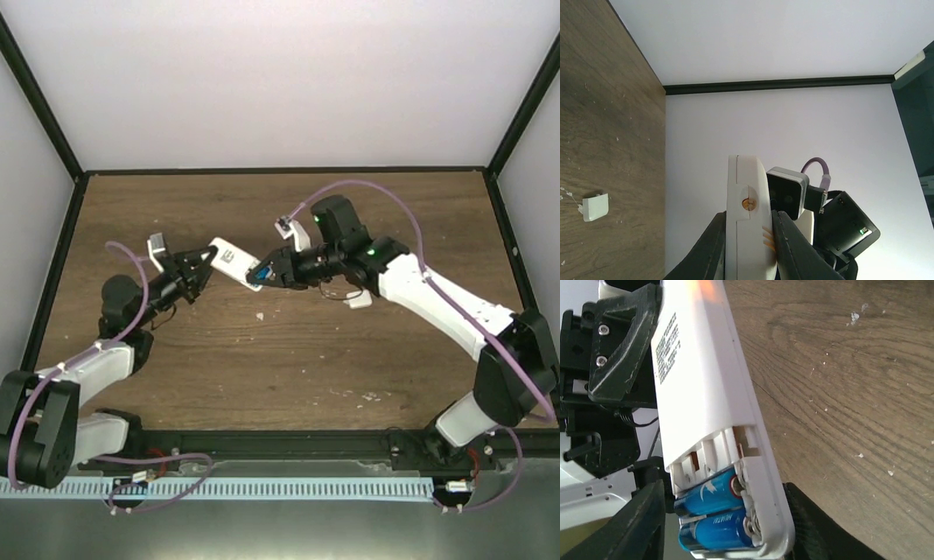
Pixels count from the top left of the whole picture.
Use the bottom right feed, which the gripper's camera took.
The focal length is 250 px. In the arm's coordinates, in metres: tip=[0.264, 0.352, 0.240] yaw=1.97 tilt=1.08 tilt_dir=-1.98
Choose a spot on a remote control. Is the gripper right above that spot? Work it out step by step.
Remote control: at (697, 383)
Going straight down, the gripper lands at: (732, 497)
Error right in the image ≈ 0.010 m (measured parallel to the ground, though from here the point appears left of the landing spot)
Error up in the image ≈ 0.039 m
Image right, in the arm's axes = (cos(yaw), sin(yaw)) = (cos(1.97), sin(1.97)) = (-0.389, 0.921)
Image up, in the arm's axes = (-sin(yaw), cos(yaw)) = (-0.921, -0.389)
Move = error right × image right + error up × image up = 0.010 × (-0.389, 0.921) + 0.039 × (-0.921, -0.389) = (-0.040, -0.006) m
Target = tip + move = (0.264, 0.352) + (-0.040, -0.006) = (0.224, 0.346) m
Distance to move = √((-0.040)² + (-0.006)²) = 0.040 m
Lined up (within 0.02 m)? 0.040 ≥ 0.02, so no
